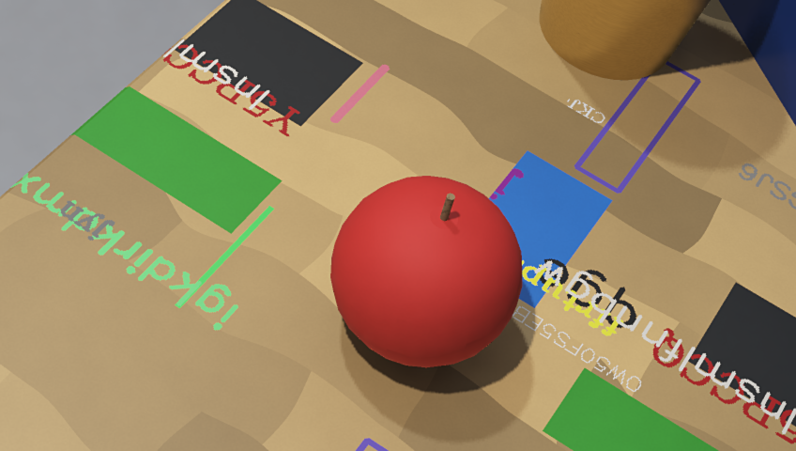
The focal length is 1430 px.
<question>What's the range from the camera to point column 651, row 44?
a: 87 cm b: 54 cm</question>
<answer>b</answer>
<question>How far from point column 792, row 27 is point column 417, row 13?
a: 8 cm b: 14 cm</question>
<answer>b</answer>
<question>Report the depth value at point column 410, row 314.
a: 25 cm b: 42 cm</question>
<answer>b</answer>
<question>Where along the depth axis is point column 792, row 27, counting from the camera?
a: 18 cm b: 97 cm c: 31 cm d: 55 cm</question>
<answer>d</answer>
